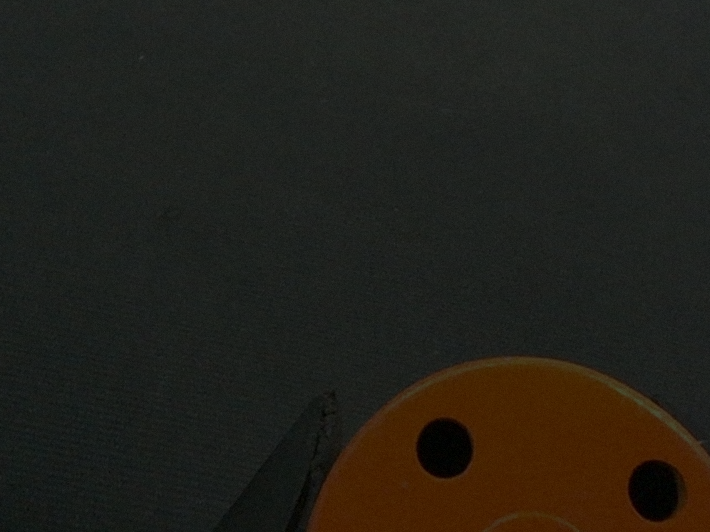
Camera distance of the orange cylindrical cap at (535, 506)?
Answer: 2.6 inches.
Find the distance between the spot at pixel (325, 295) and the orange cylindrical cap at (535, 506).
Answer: 9.1 inches.
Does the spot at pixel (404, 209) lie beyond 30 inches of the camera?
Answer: No.
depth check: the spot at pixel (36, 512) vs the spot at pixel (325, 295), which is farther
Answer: The spot at pixel (325, 295).
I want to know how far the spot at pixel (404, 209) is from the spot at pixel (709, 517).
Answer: 10.5 inches.
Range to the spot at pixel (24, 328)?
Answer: 10.8 inches.
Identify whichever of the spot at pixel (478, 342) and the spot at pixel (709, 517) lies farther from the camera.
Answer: The spot at pixel (478, 342).
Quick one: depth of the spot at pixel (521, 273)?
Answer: 12.3 inches.
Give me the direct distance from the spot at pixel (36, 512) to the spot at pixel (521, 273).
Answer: 8.5 inches.
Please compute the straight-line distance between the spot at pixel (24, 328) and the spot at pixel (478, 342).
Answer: 7.2 inches.
